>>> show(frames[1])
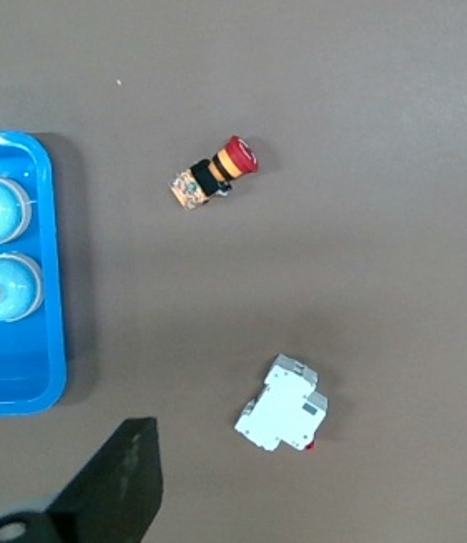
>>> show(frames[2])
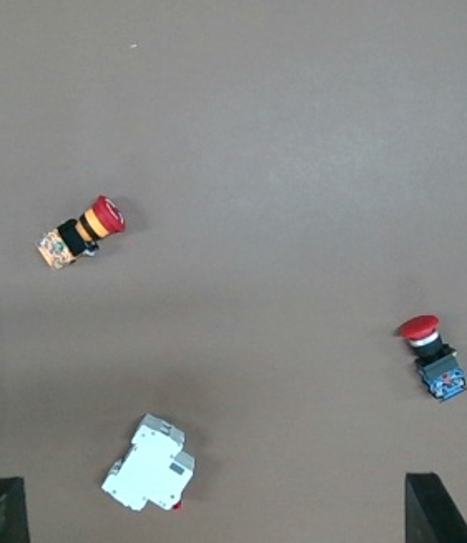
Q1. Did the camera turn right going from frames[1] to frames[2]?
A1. yes

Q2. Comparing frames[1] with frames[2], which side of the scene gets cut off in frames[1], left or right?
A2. right

